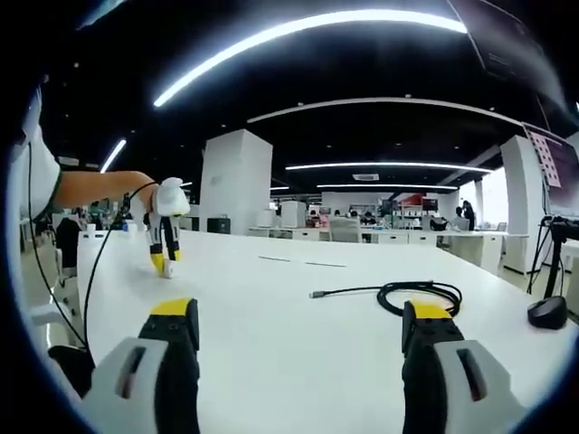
(1) If I'm looking through this camera, how far away is the desk seen at (271, 298)? Answer in centimetres. A rough figure will do. Leave out the unit.
Solution: 31
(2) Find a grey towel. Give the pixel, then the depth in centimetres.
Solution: not in view
(3) please estimate depth for the surface at (204, 250)
Answer in centimetres. A rough figure will do. Leave out the unit.
Solution: 73
